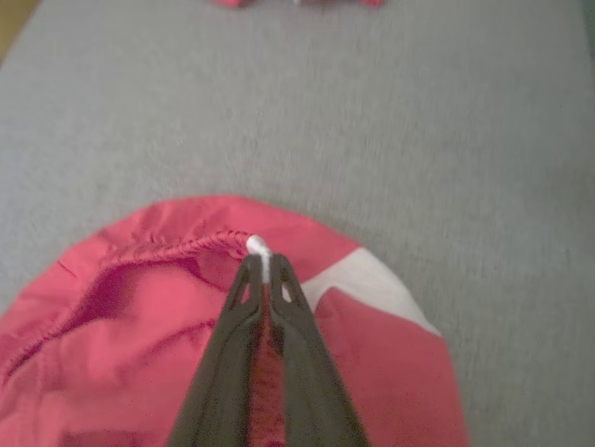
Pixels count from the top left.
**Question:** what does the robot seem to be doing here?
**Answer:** it looks like it's handling or picking up a piece of clothing or cloth.

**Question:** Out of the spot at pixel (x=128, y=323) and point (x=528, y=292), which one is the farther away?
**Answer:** point (x=528, y=292)

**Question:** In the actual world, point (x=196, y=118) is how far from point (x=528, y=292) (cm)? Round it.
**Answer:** 21

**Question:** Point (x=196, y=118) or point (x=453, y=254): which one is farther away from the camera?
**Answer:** point (x=196, y=118)

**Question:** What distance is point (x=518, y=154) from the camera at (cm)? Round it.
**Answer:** 18

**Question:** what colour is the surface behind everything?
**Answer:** it's grey.

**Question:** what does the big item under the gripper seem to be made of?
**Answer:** some kind of soft fabric

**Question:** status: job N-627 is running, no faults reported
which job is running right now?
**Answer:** job N-627 is running.

